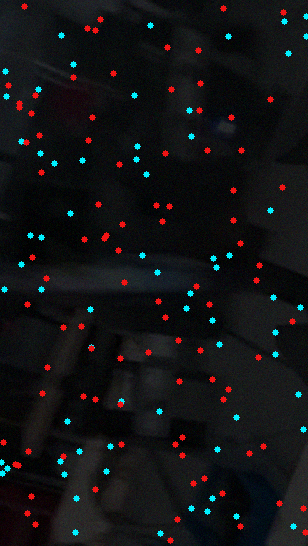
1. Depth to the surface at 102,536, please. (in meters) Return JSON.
{"value_m": 1.92}
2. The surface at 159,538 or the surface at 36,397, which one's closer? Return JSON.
{"value": "surface at 159,538"}
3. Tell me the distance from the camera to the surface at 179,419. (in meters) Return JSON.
{"value_m": 0.24}
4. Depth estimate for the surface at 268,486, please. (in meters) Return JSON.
{"value_m": 2.31}
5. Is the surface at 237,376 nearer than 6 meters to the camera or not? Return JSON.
{"value": true}
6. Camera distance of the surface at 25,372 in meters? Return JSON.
{"value_m": 4.60}
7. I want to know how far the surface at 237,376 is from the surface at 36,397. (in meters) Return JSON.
{"value_m": 2.07}
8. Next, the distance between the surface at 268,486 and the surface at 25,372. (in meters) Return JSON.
{"value_m": 2.75}
